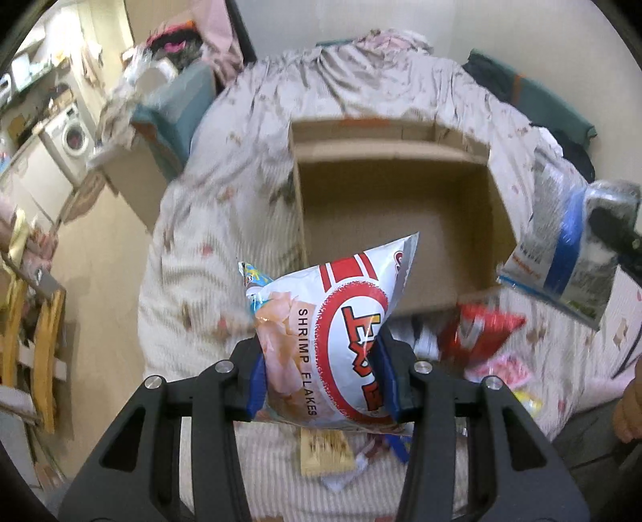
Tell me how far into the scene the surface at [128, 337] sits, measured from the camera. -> 0.797 meters
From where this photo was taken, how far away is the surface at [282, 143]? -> 0.492 meters
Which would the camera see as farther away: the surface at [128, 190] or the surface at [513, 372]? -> The surface at [128, 190]
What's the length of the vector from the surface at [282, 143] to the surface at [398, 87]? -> 0.612 meters
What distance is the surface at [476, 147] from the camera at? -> 0.310 meters
